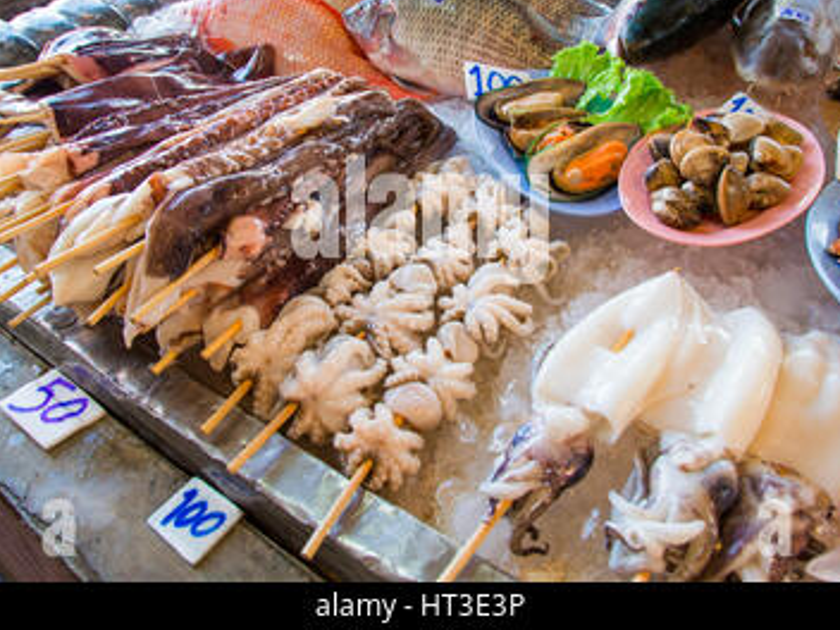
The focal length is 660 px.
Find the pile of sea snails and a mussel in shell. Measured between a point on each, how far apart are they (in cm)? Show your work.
Pile of sea snails: at (721, 168), depth: about 46.5 cm
Mussel in shell: at (583, 163), depth: about 50.2 cm
Offset in the image plane: about 8.8 cm
Depth offset = 50.2 - 46.5 = 3.7 cm
Distance = sqrt(offset in the image plane^2 + depth offset^2) = sqrt(8.8^2 + 3.7^2) = 9.5 cm
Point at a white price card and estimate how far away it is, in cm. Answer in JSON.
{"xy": [51, 409], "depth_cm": 46.7}
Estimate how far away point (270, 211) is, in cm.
46.0
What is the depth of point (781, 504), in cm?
33.1
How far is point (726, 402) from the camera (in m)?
0.36
